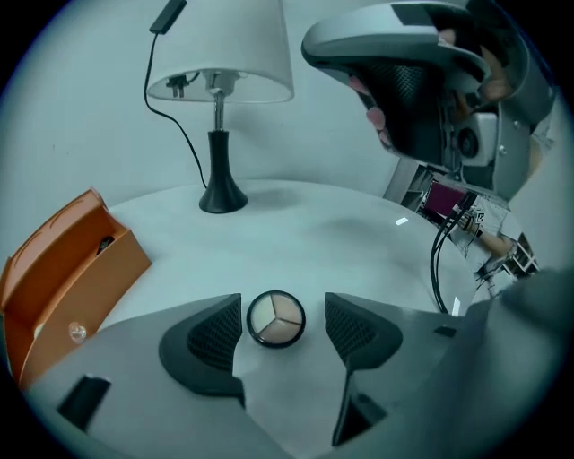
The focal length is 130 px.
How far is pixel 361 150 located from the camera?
0.475 metres

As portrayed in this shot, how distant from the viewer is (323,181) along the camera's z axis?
48.7 cm

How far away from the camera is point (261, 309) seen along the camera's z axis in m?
0.103

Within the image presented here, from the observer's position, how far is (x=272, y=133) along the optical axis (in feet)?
1.050

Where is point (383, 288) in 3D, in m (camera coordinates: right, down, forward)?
(0.131, 0.079, 0.153)

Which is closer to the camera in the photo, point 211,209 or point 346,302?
point 346,302

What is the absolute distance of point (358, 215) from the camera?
29.5 centimetres

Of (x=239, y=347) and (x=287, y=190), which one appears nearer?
(x=239, y=347)

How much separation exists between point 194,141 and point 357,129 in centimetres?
54.0

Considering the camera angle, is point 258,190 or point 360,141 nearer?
point 258,190

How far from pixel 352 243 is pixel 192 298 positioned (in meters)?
0.238

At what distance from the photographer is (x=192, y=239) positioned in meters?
0.173

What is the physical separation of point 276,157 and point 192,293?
379 millimetres

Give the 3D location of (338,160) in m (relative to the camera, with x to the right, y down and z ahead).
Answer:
(0.195, -0.261, 0.461)

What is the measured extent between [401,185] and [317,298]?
0.918 metres

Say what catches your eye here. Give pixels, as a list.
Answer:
- white-shaded lamp [221, 81]
- box [64, 268]

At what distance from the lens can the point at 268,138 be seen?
32.5 centimetres

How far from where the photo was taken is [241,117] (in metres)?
0.266
